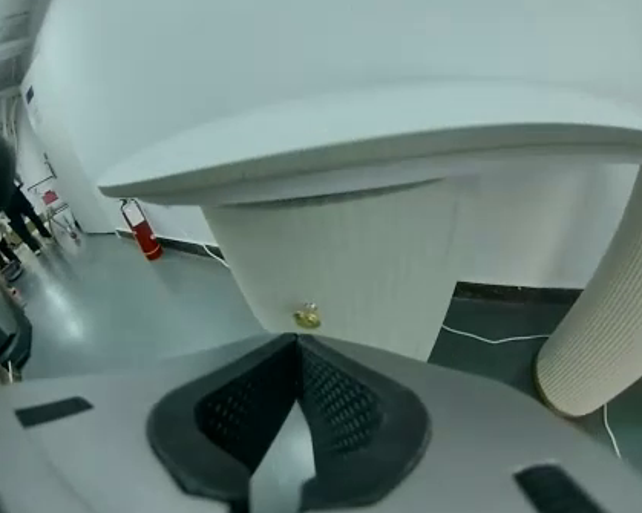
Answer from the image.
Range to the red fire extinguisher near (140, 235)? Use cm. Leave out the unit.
140.0
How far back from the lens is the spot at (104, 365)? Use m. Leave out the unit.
0.933
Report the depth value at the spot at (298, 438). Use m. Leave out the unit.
0.648
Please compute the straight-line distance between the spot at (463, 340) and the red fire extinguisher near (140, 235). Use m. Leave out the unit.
1.978
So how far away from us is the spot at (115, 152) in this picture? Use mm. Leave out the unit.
1108
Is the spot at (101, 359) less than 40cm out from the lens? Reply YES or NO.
NO.
